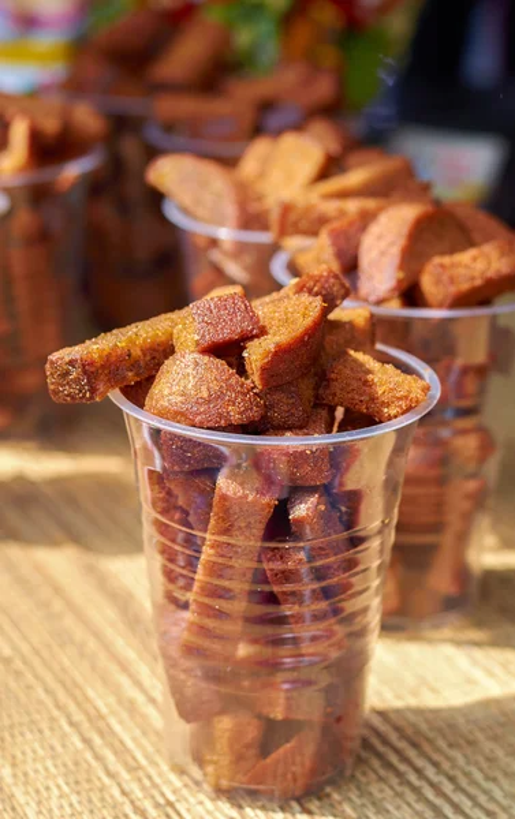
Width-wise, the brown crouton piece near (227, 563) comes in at 1.2 cm.
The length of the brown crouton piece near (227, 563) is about 4.3 cm.
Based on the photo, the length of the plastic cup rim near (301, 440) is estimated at 7.2 cm.
